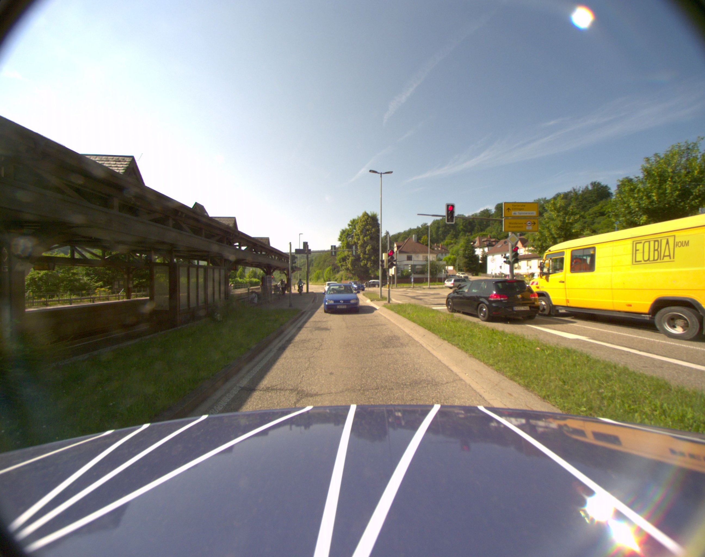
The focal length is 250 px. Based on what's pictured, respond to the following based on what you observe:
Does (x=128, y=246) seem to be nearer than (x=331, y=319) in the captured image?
Yes

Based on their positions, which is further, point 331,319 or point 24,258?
point 331,319

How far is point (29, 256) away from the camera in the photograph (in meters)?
5.15

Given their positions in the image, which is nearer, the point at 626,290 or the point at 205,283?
the point at 626,290

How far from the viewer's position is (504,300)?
7785 millimetres

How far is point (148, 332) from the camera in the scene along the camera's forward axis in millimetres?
9649

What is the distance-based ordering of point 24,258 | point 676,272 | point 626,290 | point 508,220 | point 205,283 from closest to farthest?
point 24,258 < point 676,272 < point 626,290 < point 205,283 < point 508,220

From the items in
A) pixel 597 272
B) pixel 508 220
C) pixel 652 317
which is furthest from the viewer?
pixel 508 220

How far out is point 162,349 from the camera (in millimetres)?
5732

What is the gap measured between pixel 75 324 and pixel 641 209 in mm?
29019

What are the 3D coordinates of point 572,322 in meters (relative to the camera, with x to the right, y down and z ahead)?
(7.68, 1.44, 8.70)

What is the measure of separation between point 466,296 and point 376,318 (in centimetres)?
368

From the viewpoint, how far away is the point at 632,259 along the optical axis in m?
6.40

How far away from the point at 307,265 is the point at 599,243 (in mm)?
27269

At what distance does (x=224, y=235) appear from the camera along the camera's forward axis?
14712 mm

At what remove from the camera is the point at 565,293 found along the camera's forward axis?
8.28m

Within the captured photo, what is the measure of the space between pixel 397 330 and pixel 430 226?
30446 mm

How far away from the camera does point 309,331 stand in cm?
821

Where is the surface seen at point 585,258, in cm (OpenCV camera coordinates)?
(745, -72, 797)

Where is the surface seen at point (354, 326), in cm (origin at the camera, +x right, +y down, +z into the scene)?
(1, 163, 896)

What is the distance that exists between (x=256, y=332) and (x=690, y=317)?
10.5 metres

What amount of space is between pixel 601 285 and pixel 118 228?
12575mm

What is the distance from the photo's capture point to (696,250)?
5.13 metres
